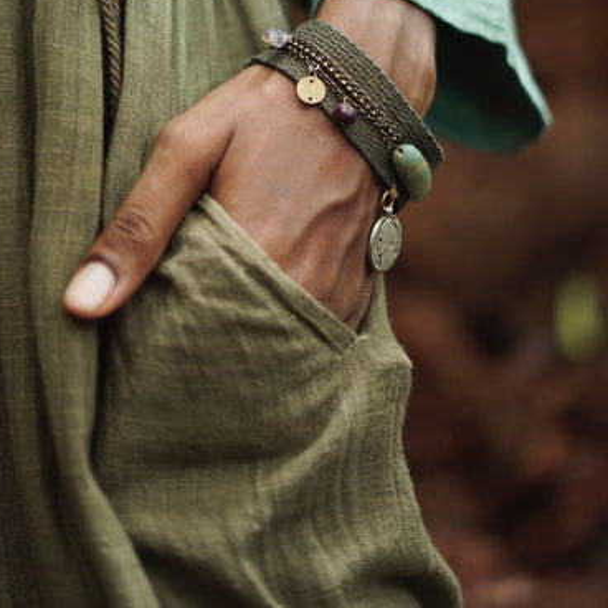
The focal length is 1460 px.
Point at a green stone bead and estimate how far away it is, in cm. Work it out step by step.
Position in the image: (412, 171)
Edge pixels: (402, 144), (423, 199)
Size in pixels = √((423 − 402)² + (199 − 144)²) = 59 px
Actual size ≈ 2.5 cm
Distance from the camera = focal length × actual size / size in pixels = 1460 × 2.5 / 59 = 61.9 cm
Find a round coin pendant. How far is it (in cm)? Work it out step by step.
Position in the image: (385, 243)
Edge pixels: (379, 273), (390, 215)
Size in pixels = √((390 − 379)² + (273 − 215)²) = 59 px
Actual size ≈ 2.5 cm
Distance from the camera = focal length × actual size / size in pixels = 1460 × 2.5 / 59 = 61.9 cm
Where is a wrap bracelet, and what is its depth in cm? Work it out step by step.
Position in the image: (361, 119)
Edge pixels: (304, 23), (400, 242)
Size in pixels = √((400 − 304)² + (242 − 23)²) = 239 px
Actual size ≈ 10.0 cm
Distance from the camera = focal length × actual size / size in pixels = 1460 × 10.0 / 239 = 61.1 cm
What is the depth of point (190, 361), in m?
0.56
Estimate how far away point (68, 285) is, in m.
0.56
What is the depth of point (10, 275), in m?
0.57
